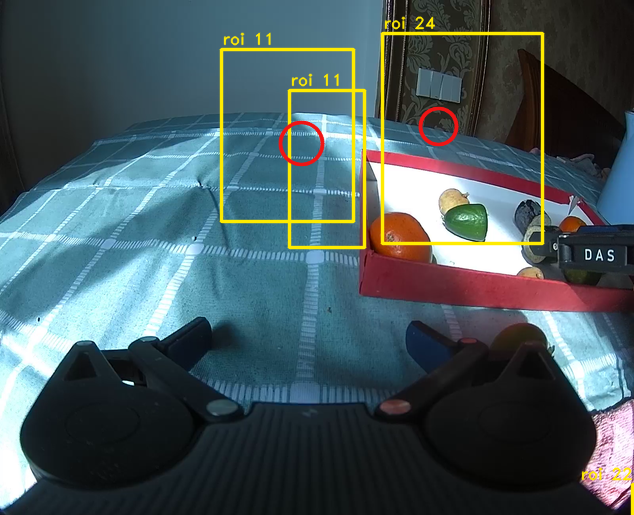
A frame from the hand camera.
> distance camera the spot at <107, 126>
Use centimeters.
68.9
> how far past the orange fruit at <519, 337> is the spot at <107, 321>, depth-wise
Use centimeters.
3.2
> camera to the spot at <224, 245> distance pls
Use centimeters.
21.6
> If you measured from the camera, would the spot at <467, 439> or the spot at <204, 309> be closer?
spot at <467, 439>
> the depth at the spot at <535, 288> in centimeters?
14.7
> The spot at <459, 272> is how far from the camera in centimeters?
15.1
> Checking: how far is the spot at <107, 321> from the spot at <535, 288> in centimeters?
27.3
